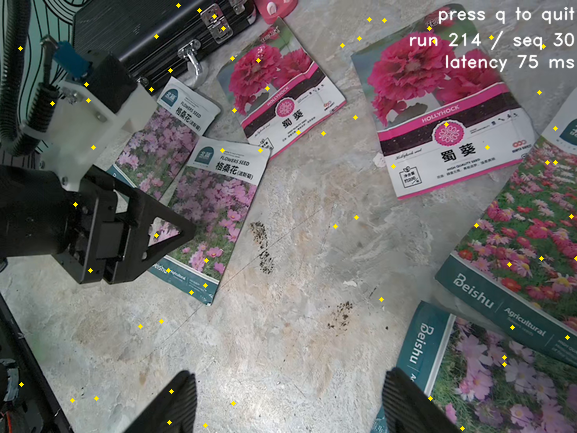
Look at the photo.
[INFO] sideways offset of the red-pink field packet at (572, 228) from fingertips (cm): 20.2 right
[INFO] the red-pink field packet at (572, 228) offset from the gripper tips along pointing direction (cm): 10.5
